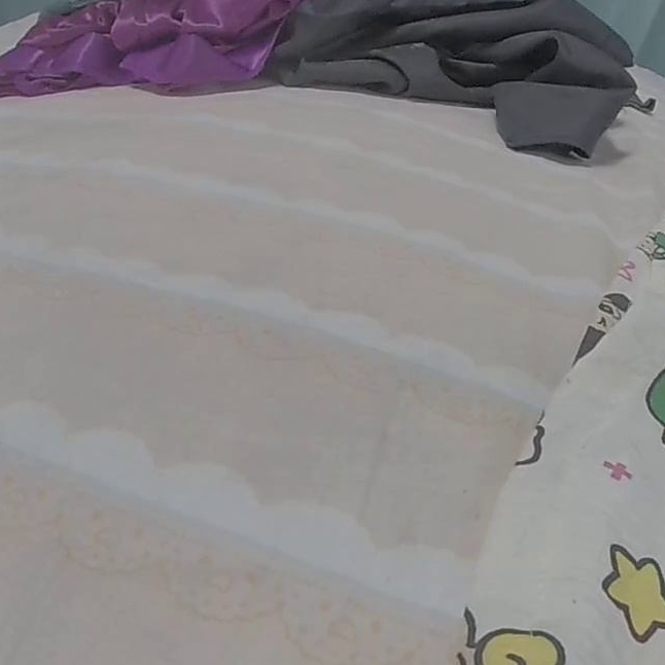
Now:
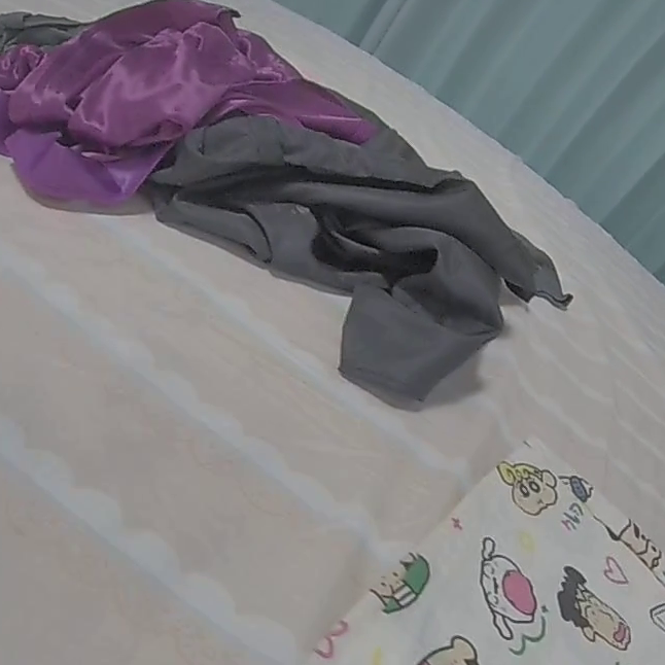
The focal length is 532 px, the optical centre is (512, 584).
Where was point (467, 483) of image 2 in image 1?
[663, 200]
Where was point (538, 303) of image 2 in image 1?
[631, 105]
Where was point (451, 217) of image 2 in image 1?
[550, 19]
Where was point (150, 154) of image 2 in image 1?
[266, 35]
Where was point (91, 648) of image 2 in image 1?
[424, 283]
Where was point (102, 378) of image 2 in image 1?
[328, 156]
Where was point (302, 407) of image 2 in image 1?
[500, 162]
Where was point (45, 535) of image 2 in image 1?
[343, 229]
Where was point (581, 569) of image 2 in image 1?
out of view
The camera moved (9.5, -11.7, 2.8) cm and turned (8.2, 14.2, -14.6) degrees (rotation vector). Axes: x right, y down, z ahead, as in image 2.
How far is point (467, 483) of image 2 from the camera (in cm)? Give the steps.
Same point in image 1: (663, 200)
Lens distortion: too large to triangulate
Depth by eye ~ 31.5 cm
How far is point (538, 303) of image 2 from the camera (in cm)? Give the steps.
Same point in image 1: (631, 105)
Lens distortion: too large to triangulate
Depth by eye ~ 53.5 cm
